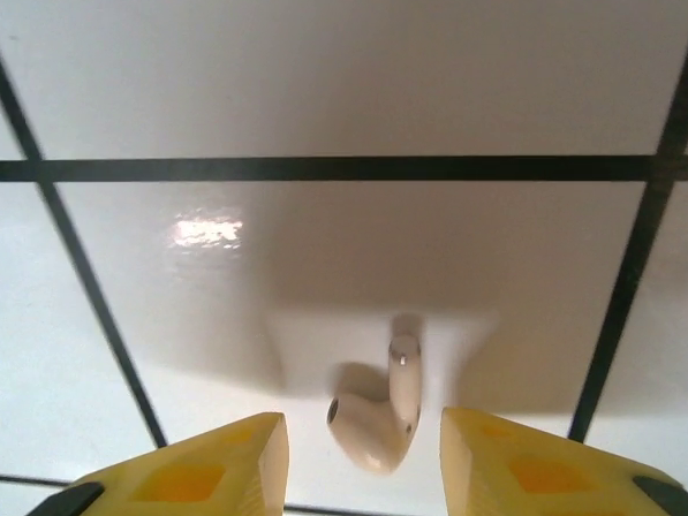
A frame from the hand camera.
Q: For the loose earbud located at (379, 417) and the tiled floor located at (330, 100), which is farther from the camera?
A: The loose earbud
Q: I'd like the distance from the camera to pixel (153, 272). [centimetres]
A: 8.8cm
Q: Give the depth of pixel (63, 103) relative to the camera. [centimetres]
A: 7.2cm
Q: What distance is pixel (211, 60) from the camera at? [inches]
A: 2.6in
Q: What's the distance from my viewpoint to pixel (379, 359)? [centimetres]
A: 9.2cm
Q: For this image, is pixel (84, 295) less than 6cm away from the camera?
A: No
